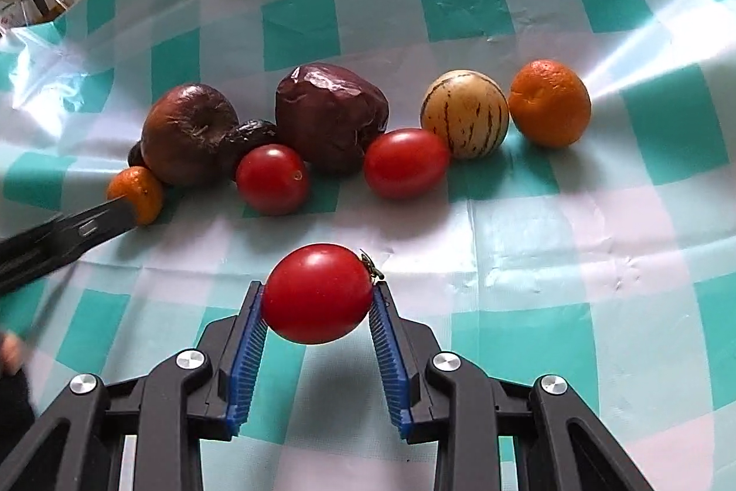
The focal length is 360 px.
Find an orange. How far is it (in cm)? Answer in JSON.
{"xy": [548, 101], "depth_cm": 13.9}
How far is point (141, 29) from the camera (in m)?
0.278
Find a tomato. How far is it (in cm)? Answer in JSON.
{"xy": [317, 292], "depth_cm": 10.1}
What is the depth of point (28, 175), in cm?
21.6
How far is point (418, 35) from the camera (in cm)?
20.0
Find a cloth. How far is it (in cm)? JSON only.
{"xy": [623, 263], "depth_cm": 10.7}
